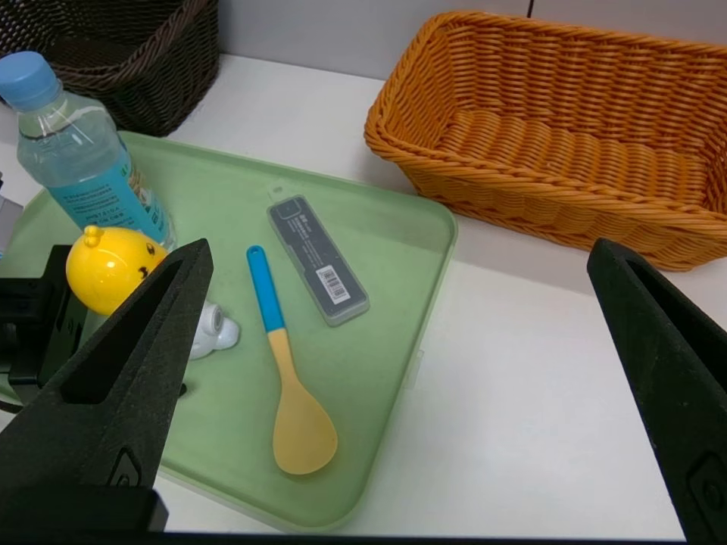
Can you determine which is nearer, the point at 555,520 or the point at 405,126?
the point at 555,520

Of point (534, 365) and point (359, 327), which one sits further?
point (359, 327)

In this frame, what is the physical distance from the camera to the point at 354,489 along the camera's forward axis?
11.78 inches

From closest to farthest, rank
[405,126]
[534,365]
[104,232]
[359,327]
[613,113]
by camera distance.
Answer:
[104,232]
[534,365]
[359,327]
[405,126]
[613,113]

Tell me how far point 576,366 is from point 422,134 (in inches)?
8.95

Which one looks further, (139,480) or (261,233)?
(261,233)

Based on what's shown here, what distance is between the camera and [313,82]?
1.781 ft

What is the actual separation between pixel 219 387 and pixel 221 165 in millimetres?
225

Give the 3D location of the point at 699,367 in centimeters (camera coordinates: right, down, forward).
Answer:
(5.3, 1.5, 7.8)

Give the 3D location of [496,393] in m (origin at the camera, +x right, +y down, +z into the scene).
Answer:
(0.089, 0.082, 0.330)

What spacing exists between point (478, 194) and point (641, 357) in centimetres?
28.5

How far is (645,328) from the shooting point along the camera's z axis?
9.3 centimetres

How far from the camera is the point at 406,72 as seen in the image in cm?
39.2

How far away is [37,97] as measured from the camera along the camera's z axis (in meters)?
0.284

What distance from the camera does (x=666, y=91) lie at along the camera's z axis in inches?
16.04

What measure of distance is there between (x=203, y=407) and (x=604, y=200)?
296mm

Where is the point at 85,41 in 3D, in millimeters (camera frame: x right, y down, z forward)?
(-344, -287, 600)

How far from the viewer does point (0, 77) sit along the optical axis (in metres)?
0.275

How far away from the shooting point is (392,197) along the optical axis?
1.387 ft

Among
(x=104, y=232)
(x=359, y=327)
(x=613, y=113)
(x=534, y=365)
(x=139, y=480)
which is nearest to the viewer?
(x=139, y=480)

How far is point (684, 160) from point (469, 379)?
27.4 centimetres

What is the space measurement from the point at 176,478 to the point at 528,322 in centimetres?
26.1

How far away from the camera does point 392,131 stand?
37.9 centimetres
